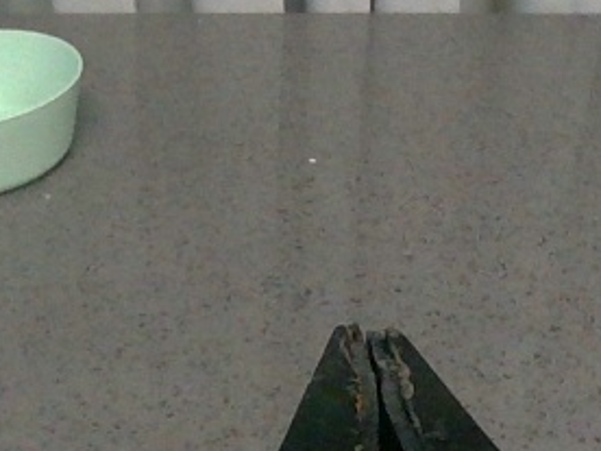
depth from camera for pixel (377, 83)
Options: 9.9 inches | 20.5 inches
20.5 inches
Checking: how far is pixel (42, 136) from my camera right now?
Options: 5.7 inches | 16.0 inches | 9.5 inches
16.0 inches
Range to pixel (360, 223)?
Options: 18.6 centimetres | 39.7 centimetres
39.7 centimetres
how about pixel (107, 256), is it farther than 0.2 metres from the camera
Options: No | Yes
Yes
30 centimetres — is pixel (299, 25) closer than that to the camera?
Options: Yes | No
No
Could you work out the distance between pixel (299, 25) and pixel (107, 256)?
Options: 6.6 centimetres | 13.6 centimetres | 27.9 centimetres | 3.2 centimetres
27.9 centimetres
